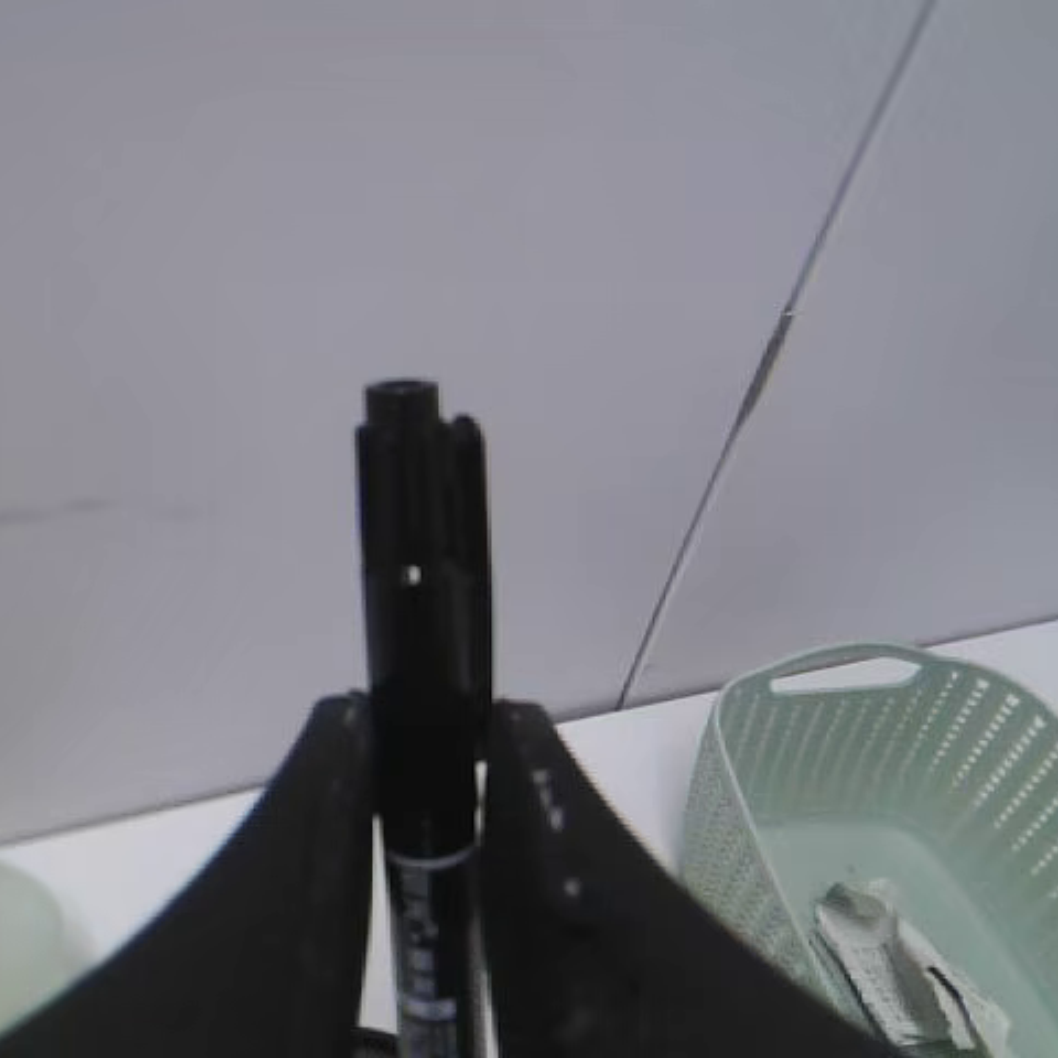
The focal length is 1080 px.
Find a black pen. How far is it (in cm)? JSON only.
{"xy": [419, 461], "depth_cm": 10.6}
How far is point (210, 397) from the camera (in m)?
0.328
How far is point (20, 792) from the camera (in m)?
0.415
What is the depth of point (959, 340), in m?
0.428
